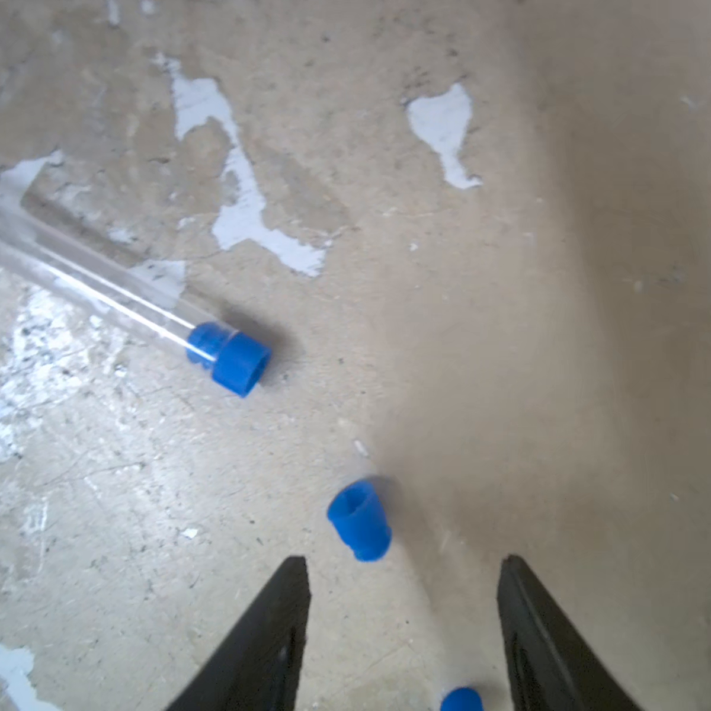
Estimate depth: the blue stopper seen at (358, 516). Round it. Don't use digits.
twelve centimetres
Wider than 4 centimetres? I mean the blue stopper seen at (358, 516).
nope
